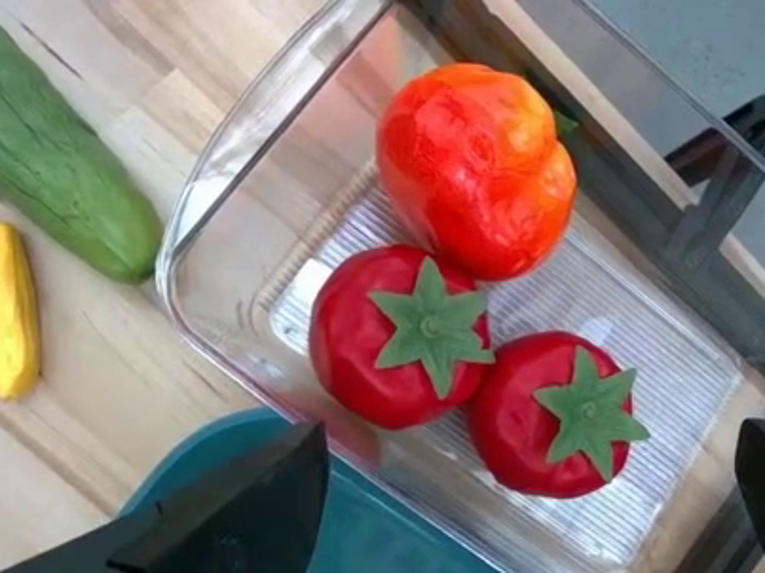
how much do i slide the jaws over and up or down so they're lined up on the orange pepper You'd go 1.0 centimetres to the left and 3.4 centimetres up.
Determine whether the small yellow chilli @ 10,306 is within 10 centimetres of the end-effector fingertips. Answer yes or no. No
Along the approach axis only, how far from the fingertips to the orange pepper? Approx. 12.0 centimetres.
